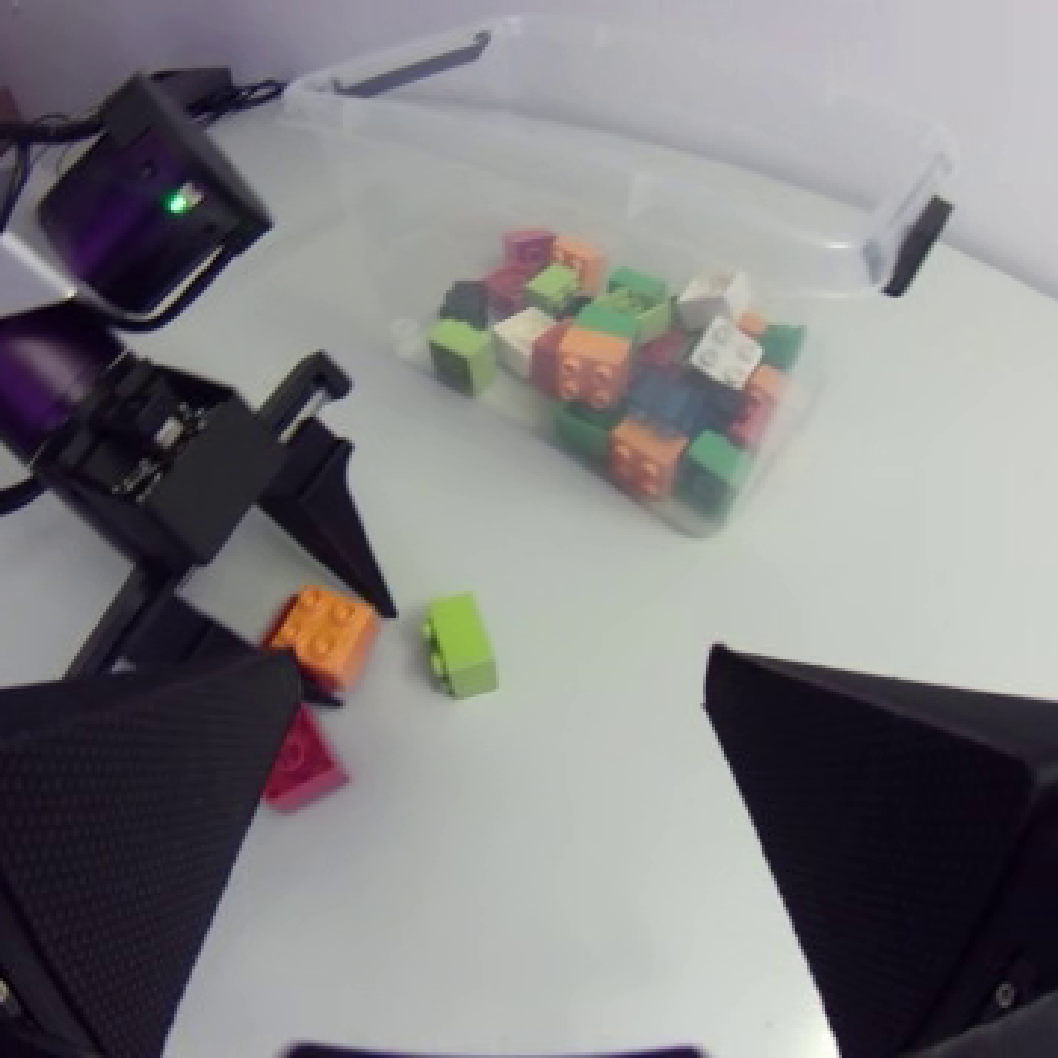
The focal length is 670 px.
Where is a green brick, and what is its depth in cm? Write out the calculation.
Location: (456, 639)
Opposite edges: (440, 596), (475, 697)
Span in pixels = √((475 − 440)² + (697 − 596)²) = 107 px
Actual span ≈ 4.3 cm
Distance from the camera = focal length × actual span / span in pixels = 670 × 4.3 / 107 = 26.9 cm
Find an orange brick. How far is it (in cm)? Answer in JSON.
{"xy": [317, 633], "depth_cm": 25.0}
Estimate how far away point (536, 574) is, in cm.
30.7
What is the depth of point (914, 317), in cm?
42.0
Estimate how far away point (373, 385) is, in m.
0.393
